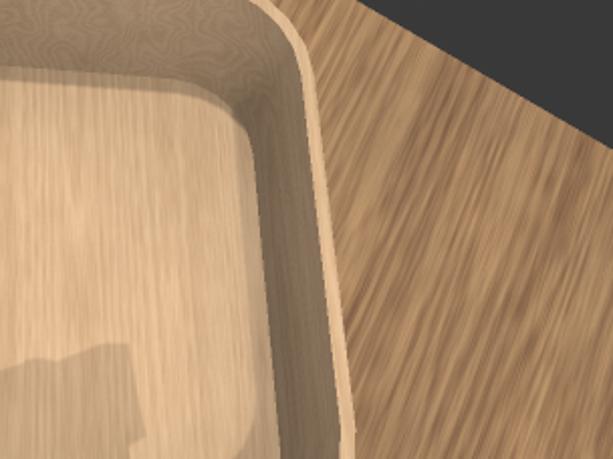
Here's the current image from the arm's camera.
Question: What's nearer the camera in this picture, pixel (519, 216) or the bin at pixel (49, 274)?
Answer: That would be the bin at pixel (49, 274).

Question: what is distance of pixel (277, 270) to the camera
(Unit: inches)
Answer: That's 10.4 inches.

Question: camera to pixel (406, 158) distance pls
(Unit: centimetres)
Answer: The depth is 32.0 centimetres.

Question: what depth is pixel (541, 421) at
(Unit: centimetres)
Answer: I'd say 29.6 centimetres.

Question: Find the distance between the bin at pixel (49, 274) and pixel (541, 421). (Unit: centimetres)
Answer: Best guess: 17.8 centimetres.

